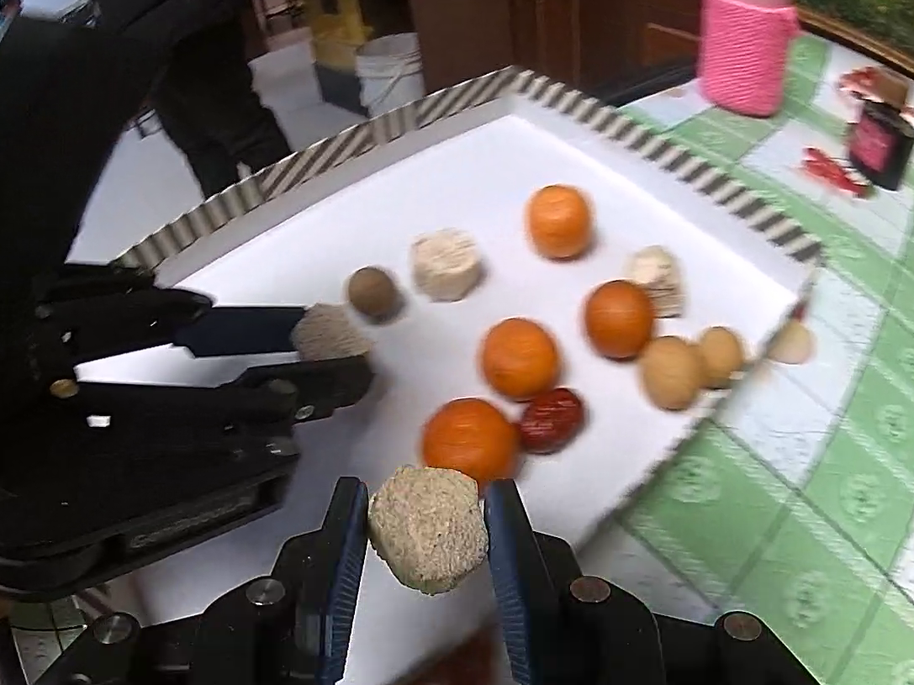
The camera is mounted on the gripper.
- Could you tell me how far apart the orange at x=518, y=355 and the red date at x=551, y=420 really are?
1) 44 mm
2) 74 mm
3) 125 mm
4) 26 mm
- 4)
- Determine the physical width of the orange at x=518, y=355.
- 29 mm
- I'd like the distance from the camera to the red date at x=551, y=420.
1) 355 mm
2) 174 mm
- 2)
